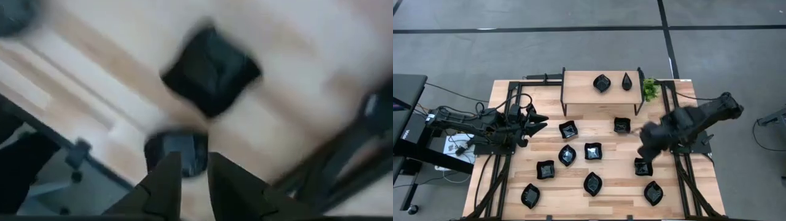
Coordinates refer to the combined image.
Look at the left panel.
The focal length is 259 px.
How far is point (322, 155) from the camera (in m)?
0.318
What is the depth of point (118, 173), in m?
0.412
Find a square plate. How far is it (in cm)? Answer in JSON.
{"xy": [211, 70], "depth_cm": 29.2}
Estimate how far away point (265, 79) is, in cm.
30.7
